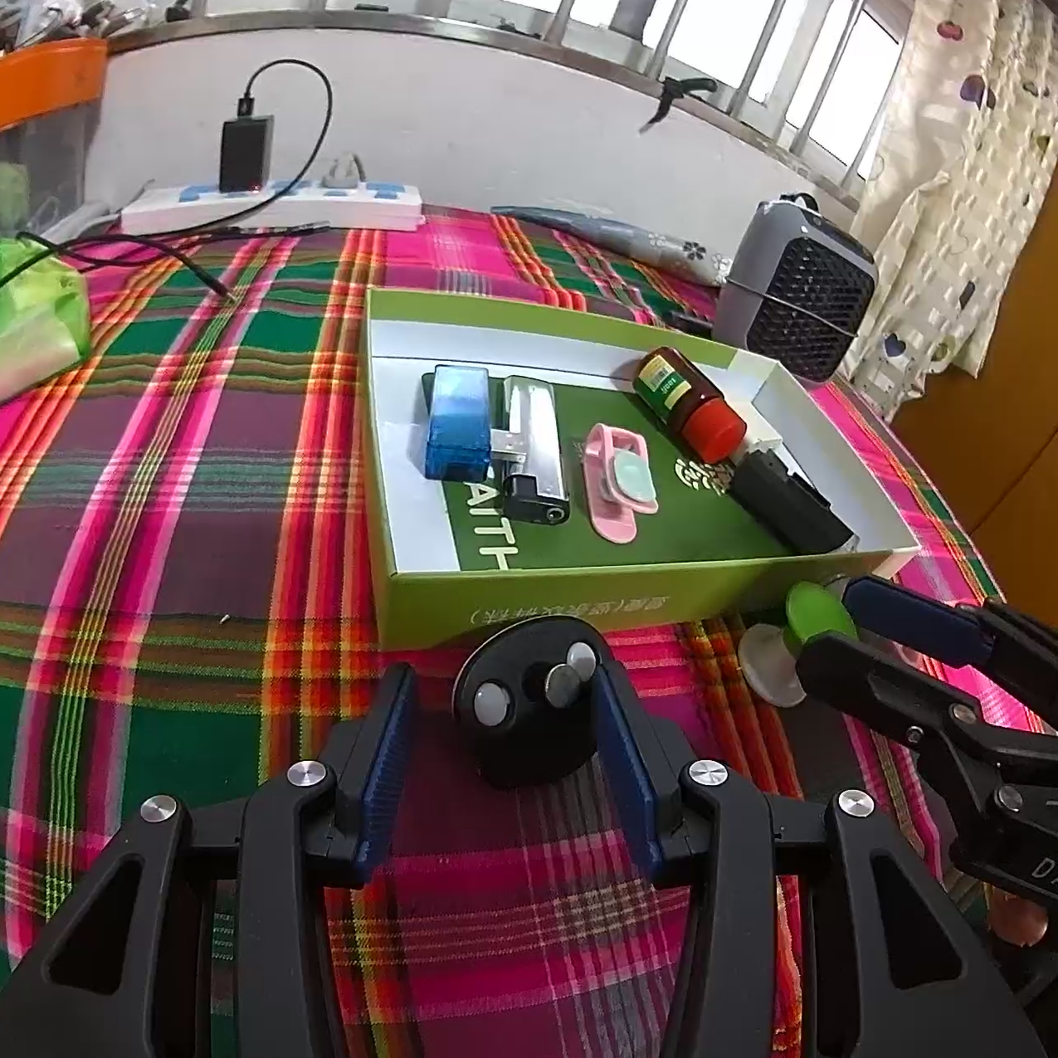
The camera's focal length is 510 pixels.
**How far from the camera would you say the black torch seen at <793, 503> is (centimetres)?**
19.7 centimetres

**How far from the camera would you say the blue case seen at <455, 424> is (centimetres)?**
17.2 centimetres

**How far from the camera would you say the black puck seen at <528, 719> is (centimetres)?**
11.1 centimetres

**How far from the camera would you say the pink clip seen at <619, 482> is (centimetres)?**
16.5 centimetres

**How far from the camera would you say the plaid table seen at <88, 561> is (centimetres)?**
12.1 centimetres

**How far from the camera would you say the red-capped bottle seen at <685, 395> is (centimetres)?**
21.5 centimetres

